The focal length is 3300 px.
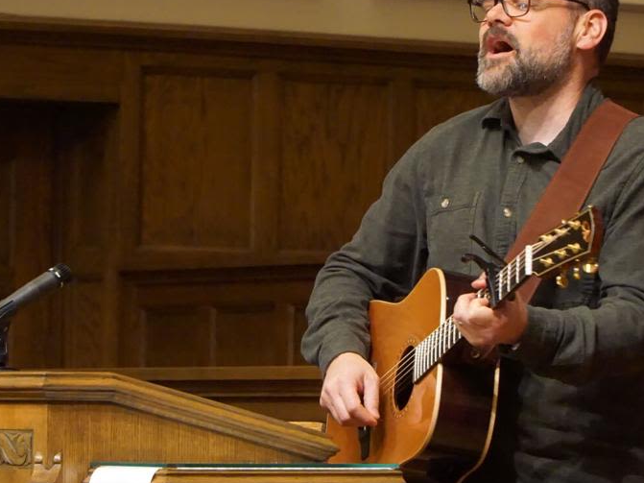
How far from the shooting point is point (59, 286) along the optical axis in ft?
21.6

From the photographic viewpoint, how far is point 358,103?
60.0 ft

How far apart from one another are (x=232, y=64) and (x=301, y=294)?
9.50 feet

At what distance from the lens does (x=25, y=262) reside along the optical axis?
18.8 m

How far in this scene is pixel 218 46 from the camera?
17934mm

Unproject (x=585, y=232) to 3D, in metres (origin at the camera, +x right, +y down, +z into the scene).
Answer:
(0.38, -0.01, 4.76)

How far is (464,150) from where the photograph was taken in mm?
5909

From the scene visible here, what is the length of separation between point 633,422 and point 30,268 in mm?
13703

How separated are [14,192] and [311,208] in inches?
71.6

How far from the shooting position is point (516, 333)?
4778 millimetres

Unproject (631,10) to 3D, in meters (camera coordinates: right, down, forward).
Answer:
(1.78, -1.34, 19.05)

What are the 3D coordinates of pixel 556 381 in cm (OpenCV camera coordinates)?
(37, 22, 526)

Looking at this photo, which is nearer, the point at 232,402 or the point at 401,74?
the point at 232,402

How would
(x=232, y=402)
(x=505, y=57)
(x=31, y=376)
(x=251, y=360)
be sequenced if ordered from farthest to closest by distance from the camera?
1. (x=251, y=360)
2. (x=232, y=402)
3. (x=505, y=57)
4. (x=31, y=376)

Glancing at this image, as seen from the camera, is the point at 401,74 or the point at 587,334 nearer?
the point at 587,334

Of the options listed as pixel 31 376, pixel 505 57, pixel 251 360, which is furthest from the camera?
pixel 251 360

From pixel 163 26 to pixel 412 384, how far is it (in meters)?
12.3

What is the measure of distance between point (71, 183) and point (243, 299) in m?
2.84

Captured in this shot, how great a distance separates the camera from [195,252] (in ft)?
58.6

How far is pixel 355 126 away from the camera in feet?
60.0

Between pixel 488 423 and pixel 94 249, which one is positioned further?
pixel 94 249

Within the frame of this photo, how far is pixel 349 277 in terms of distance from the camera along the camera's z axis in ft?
20.4

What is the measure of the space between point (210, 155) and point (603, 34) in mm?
12253
